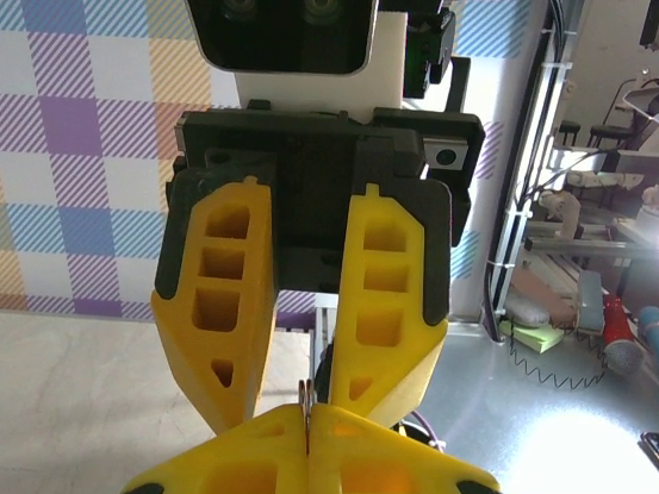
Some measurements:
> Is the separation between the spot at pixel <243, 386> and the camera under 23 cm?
yes
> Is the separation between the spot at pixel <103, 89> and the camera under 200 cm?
yes
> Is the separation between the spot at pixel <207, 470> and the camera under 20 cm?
yes
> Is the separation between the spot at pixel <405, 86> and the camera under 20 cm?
no
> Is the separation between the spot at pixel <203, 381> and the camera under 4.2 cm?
no
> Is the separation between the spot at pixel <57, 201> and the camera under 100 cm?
yes
